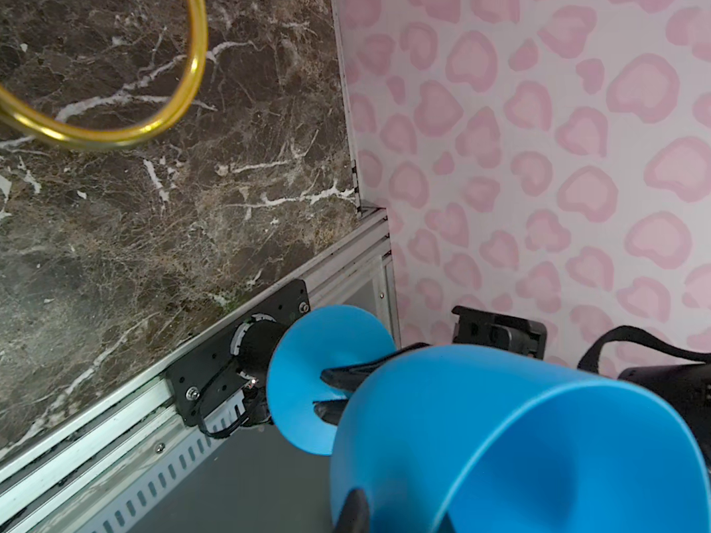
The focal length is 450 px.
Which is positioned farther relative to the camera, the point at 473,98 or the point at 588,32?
the point at 473,98

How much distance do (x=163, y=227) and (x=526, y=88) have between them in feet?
1.483

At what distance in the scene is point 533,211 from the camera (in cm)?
60.9

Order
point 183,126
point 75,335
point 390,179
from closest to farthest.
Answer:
point 75,335 → point 183,126 → point 390,179

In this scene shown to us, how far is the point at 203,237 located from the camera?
471mm

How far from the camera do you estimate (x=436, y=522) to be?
0.075m

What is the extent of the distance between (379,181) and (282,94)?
25.1cm

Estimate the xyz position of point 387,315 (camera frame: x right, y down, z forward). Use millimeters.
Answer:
(59, 82, 791)

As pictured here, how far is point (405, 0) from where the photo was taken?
1.959 ft

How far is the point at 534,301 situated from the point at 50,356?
0.592 metres

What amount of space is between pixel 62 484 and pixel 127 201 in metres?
0.230

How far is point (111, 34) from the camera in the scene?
37.4cm

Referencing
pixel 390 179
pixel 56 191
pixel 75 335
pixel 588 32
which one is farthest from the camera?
pixel 390 179

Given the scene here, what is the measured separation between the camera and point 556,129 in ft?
1.801

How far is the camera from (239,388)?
52.7 cm

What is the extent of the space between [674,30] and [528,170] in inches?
8.35

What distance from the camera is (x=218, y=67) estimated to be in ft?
1.495

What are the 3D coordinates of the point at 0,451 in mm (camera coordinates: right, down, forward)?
(-262, 128, 357)

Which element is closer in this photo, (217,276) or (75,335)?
(75,335)

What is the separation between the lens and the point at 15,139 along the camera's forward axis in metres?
0.336

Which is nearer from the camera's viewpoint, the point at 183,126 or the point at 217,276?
the point at 183,126

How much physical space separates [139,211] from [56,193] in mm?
65

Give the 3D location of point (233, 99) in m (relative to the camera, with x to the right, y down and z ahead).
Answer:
(-0.125, -0.163, 0.474)
